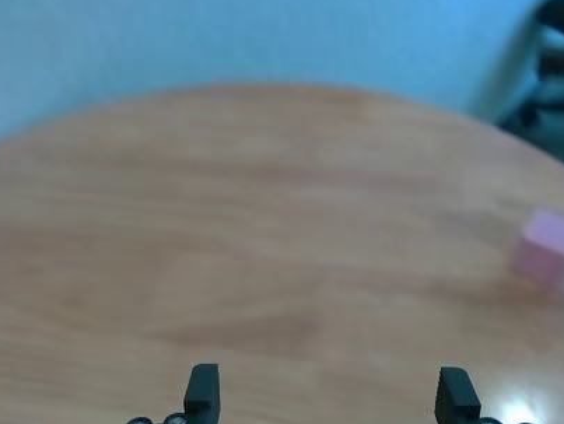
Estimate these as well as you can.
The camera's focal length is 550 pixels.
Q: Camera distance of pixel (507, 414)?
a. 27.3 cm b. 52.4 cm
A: a
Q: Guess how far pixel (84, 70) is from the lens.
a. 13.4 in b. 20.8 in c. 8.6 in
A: b
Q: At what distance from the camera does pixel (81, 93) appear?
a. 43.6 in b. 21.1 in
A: b
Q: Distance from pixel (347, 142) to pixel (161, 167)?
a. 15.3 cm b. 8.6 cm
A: a
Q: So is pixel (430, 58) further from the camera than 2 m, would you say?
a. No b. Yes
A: a
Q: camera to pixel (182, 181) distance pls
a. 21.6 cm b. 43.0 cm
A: b
